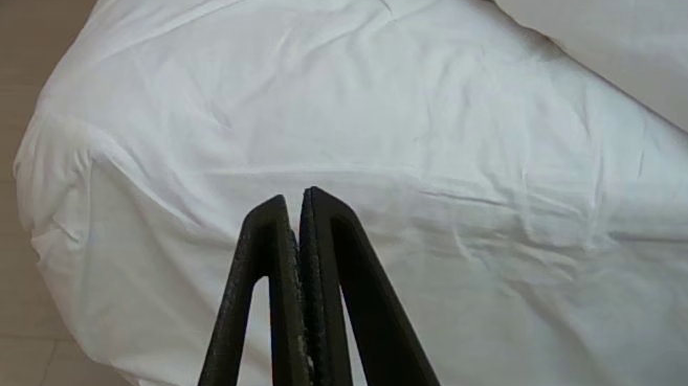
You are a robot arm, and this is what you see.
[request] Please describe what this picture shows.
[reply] The picture shows a black two-fingered gripper above a large expanse of wrinkled white fabric, with a pale brownish floor visible at the left.
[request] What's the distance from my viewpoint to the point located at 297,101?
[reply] Estimated at 490 mm.
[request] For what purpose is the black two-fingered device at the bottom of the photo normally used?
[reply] Gripping and holding objects
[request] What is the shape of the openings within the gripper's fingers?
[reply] The openings are elongated and narrow toward the tips of the fingers.
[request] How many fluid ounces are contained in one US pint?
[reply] One US pint contains 16 US fluid ounces.
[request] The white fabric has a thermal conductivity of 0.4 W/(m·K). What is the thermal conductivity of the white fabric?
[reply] 0.4 W/(m·K)
